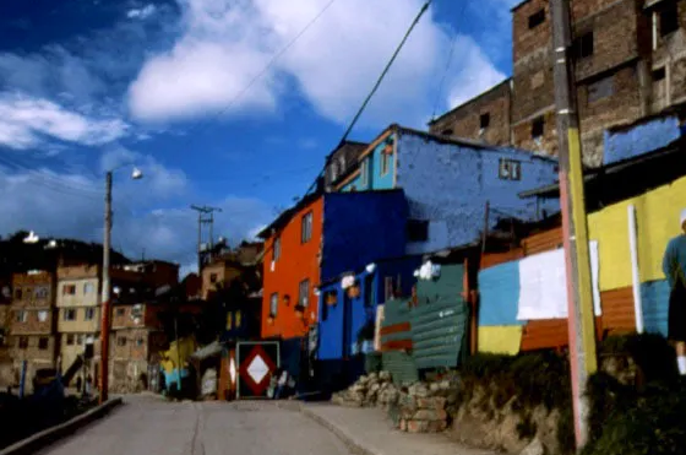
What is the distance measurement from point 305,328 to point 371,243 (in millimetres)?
5637

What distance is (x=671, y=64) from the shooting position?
35.8m

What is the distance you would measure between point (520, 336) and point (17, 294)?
81169mm

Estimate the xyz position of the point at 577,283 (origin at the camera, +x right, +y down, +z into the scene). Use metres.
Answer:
(2.46, 0.59, 6.94)

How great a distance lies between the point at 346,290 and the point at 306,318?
6.52 meters

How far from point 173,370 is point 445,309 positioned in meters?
38.6

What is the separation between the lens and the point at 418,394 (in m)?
12.7

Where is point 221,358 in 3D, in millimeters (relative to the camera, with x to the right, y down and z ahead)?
(-6085, 6573, 33819)

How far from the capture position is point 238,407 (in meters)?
20.6

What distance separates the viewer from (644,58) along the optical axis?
3719 cm

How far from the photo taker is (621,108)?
3788cm

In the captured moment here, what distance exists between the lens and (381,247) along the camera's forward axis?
32031 millimetres

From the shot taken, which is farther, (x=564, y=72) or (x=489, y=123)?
(x=489, y=123)

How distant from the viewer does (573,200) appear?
702cm

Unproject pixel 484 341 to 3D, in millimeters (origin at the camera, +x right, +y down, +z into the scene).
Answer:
(2603, 2094, 12215)

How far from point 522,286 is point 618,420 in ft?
16.6

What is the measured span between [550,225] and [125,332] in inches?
2346

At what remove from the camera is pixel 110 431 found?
15.4 m

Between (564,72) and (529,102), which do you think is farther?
(529,102)

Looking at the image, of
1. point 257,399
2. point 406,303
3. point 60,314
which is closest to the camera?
point 406,303

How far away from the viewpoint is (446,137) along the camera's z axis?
3382cm

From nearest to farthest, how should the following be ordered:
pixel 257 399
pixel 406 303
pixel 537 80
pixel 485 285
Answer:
pixel 485 285 → pixel 406 303 → pixel 257 399 → pixel 537 80
